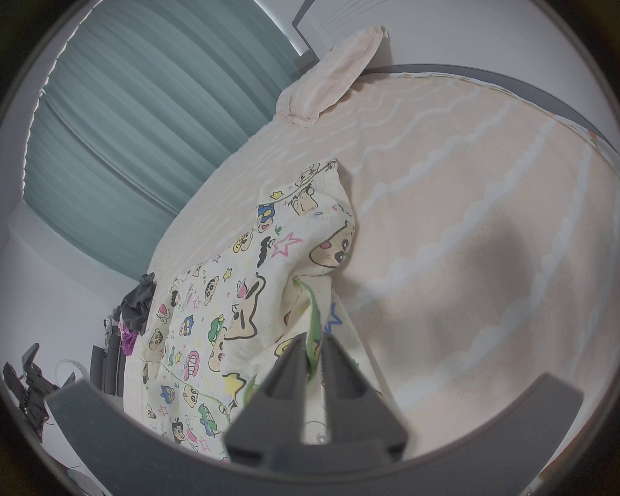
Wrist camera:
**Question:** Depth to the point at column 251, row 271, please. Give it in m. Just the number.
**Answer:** 0.212

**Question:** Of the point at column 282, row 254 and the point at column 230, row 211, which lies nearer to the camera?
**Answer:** point at column 282, row 254

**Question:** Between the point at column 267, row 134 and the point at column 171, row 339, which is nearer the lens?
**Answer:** point at column 171, row 339

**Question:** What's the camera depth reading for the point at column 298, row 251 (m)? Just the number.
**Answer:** 0.126

